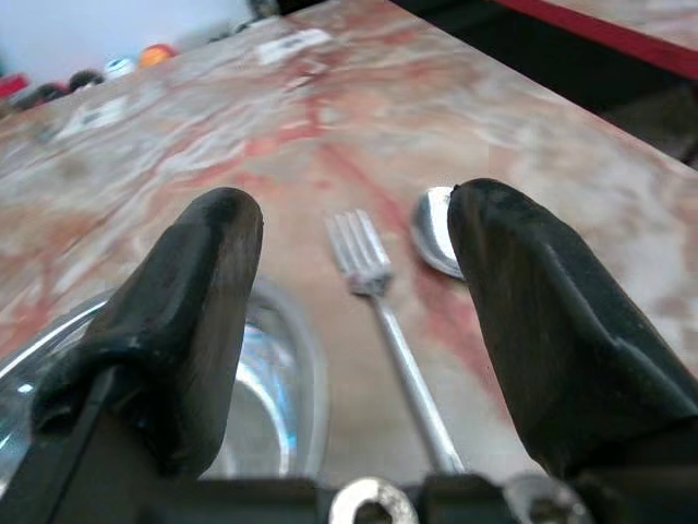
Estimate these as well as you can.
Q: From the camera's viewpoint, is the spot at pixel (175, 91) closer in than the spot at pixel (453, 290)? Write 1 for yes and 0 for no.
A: 0
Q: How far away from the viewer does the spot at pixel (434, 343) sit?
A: 7.1 in
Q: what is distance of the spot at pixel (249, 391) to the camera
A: 6.9 in
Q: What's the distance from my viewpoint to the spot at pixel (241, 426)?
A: 6.7 in
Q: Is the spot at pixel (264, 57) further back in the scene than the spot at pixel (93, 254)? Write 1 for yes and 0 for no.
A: 1
